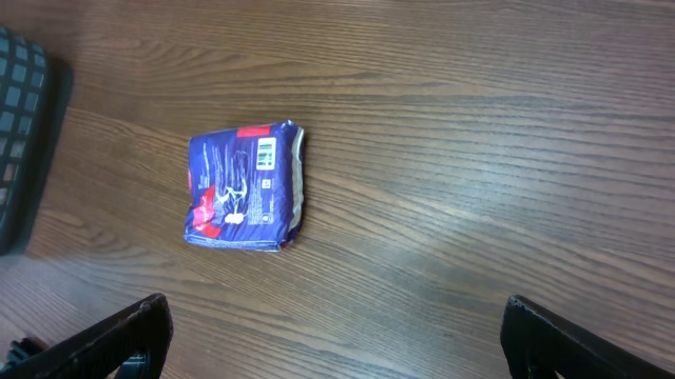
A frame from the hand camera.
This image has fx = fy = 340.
**What is the camera-relative position of the barcode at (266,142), in cm, with the axes x right, y up, z backward?**
(-6.8, 4.5, -34.1)

**Hey, could you tell me where the blue-purple packet sits relative to the gripper camera? Give me x, y, z in cm, with the axes defined as x right, y up, z backward.**
(-9.0, 1.6, -34.4)

